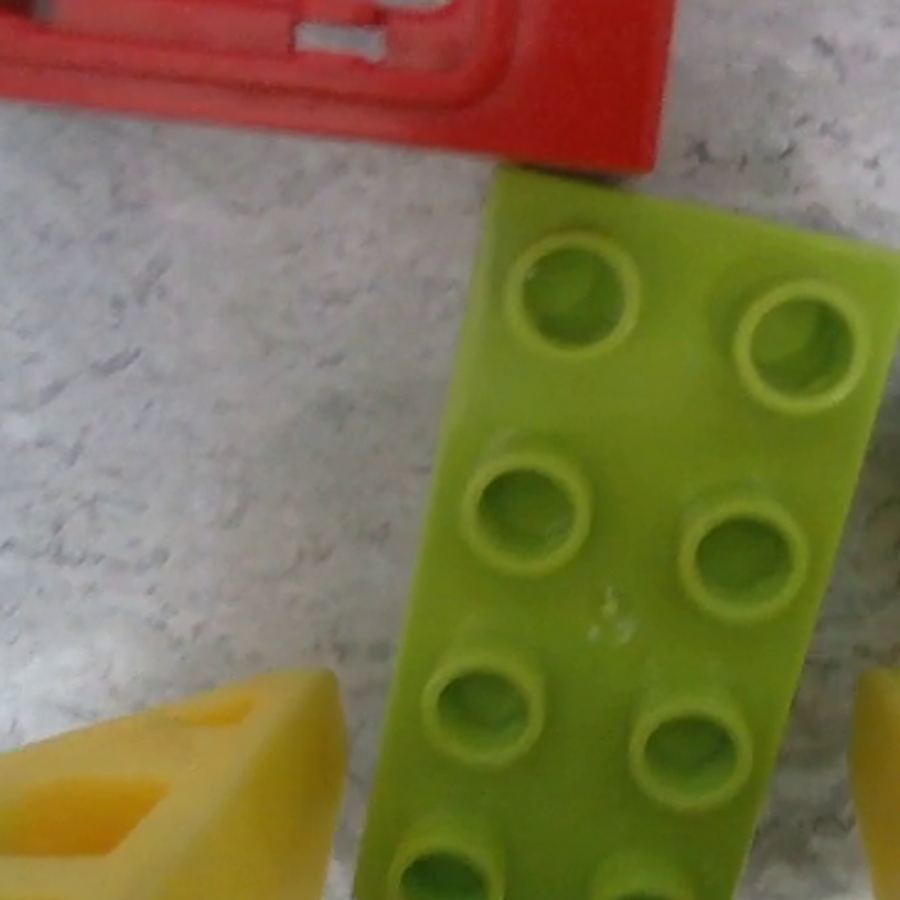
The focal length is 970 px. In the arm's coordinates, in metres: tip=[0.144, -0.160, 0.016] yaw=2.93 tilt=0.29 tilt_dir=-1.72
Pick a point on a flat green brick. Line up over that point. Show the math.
Flat green brick: at (633, 584)
Going straight down, the gripper lands at: (596, 723)
Error right in the picture ≈ 0.003 m
Error up in the picture ≈ 0.020 m
Picture right, in the arm's axes = (cos(yaw), sin(yaw)) = (cos(2.93), sin(2.93)) = (-0.978, 0.210)
Picture up, in the arm's axes = (-sin(yaw), cos(yaw)) = (-0.210, -0.978)
Move = error right × picture right + error up × picture up = 0.003 × (-0.978, 0.210) + 0.020 × (-0.210, -0.978) = (-0.007, -0.019) m
Target = tip + move = (0.144, -0.160) + (-0.007, -0.019) = (0.137, -0.179) m
Length of the move = √((-0.007)² + (-0.019)²) = 0.02025 m
Lined up already (within 0.02 m)? 0.02025 ≥ 0.02, so no
